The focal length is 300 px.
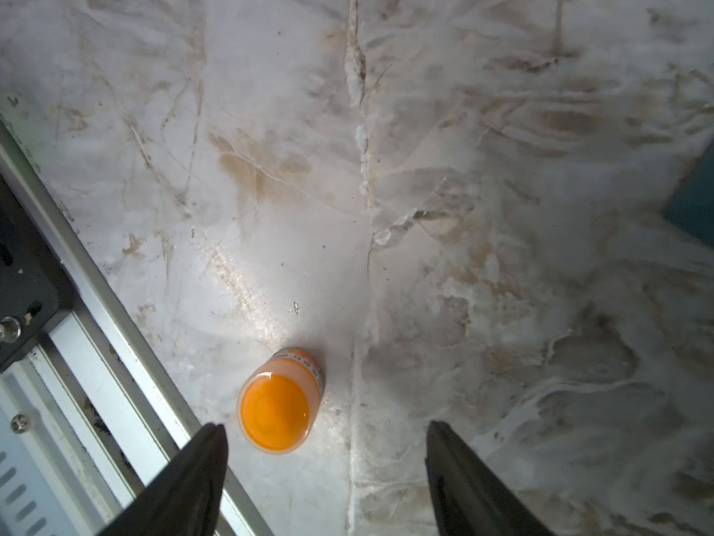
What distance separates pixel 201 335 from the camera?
15.7 cm

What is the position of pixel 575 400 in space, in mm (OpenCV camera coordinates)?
(101, 58, 152)

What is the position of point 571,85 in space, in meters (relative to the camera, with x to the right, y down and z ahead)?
(0.099, -0.080, 0.152)

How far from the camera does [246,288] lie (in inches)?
6.15

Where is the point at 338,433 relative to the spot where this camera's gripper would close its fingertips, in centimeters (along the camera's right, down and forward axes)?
(-0.1, 2.9, 6.0)

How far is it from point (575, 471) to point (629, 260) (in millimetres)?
95

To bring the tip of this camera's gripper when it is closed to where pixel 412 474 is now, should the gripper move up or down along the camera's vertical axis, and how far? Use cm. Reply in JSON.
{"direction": "down", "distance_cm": 4.6}

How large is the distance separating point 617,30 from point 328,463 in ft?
0.782

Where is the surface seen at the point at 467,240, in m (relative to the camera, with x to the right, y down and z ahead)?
(0.053, -0.012, 0.153)

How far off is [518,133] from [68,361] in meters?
0.269

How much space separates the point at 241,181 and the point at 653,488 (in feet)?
0.785

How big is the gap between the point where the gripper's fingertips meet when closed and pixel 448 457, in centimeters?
3.6

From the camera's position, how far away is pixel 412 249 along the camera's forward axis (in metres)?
0.154

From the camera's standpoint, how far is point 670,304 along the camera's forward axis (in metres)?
0.151

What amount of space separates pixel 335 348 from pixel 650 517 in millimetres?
159

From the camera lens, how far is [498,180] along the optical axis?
0.153 metres

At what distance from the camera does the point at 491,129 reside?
0.153 m

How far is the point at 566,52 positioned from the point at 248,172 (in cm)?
16.3

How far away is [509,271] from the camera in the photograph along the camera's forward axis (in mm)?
153

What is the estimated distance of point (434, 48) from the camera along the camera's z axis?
15.3cm

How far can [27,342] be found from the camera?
15.1 centimetres

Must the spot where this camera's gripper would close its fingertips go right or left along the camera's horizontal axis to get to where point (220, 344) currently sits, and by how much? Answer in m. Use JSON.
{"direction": "left", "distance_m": 0.066}
